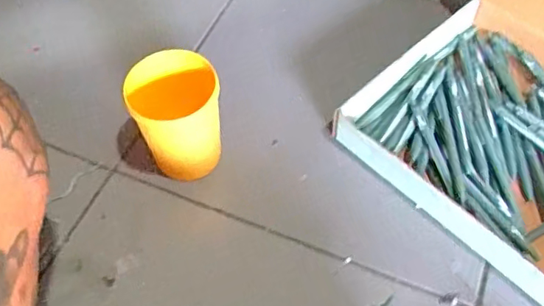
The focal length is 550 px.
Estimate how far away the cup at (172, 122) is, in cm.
58.1
